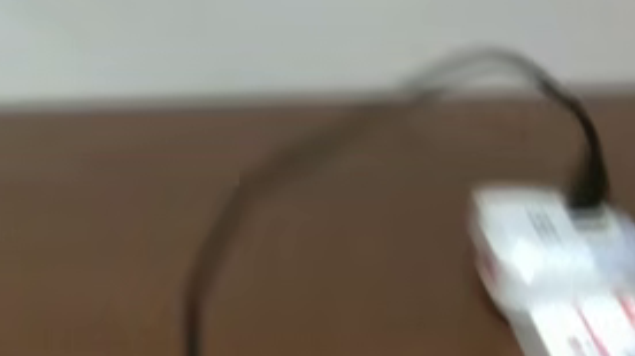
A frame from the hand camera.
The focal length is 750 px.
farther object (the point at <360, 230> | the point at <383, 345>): point at <360, 230>
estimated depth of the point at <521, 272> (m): 0.345
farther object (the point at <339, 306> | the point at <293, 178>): point at <293, 178>
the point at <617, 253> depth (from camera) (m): 0.350
